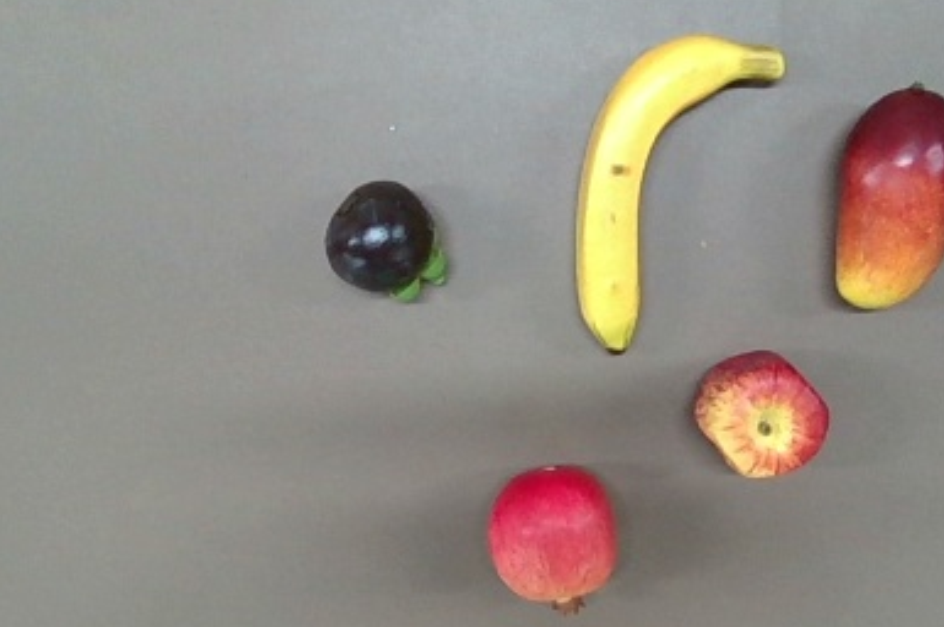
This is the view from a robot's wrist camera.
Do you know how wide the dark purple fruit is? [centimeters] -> 5.8 cm.
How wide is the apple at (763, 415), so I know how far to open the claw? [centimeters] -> 7.3 cm.
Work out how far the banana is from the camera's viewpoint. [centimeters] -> 51.4 cm.
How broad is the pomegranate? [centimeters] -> 7.2 cm.
